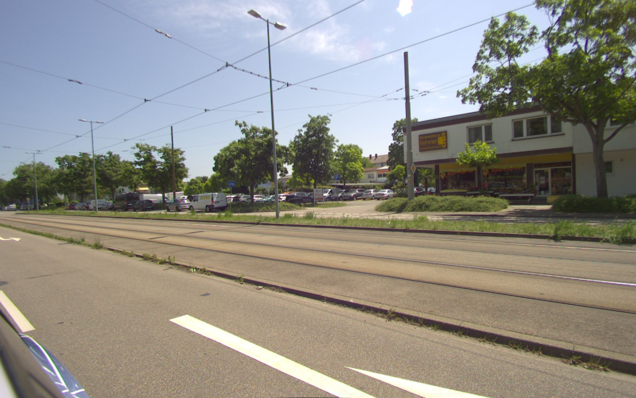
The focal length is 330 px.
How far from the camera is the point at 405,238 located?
10.1 metres

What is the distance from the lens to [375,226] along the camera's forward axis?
12.1m

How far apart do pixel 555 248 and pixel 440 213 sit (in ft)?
39.7

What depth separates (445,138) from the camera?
89.2 feet

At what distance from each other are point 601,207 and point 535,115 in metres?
10.2

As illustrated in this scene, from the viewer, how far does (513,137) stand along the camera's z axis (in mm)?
24275

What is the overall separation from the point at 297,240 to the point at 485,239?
18.1 ft

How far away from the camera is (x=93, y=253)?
1031 centimetres

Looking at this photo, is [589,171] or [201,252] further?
[589,171]

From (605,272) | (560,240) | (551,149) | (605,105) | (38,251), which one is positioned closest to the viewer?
(605,272)

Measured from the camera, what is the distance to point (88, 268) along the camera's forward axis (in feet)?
25.7

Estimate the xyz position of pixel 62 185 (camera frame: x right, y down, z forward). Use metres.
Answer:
(-57.12, -2.68, 75.45)

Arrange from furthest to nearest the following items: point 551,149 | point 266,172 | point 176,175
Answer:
point 176,175 → point 266,172 → point 551,149

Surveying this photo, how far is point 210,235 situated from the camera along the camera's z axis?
13.4 metres

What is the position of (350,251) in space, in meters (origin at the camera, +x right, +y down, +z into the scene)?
(0.94, 1.32, 8.42)

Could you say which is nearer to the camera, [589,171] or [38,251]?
[38,251]

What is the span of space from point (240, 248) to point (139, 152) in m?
44.8

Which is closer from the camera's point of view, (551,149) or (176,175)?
(551,149)

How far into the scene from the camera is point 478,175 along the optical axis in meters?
27.6

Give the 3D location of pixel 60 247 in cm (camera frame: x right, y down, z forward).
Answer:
(-935, 177, 1224)

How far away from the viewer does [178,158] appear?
48.2 meters

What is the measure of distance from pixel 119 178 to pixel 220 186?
19.7m

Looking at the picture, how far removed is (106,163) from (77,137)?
146 feet
